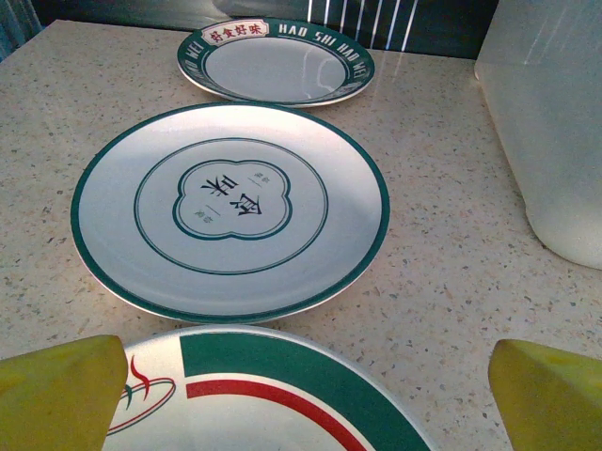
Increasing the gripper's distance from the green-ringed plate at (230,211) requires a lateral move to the right.
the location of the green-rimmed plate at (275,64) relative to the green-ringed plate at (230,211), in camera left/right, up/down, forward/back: 2 cm right, 15 cm up and 13 cm forward
